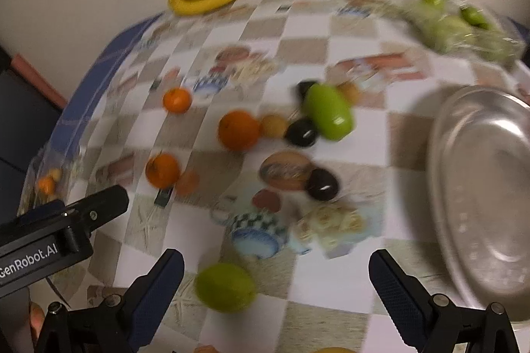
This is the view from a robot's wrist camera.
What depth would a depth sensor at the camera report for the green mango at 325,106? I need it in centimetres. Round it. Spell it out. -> Eighteen centimetres
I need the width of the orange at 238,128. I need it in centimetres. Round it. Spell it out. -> Four centimetres
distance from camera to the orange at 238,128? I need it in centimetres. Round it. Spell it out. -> Twenty centimetres
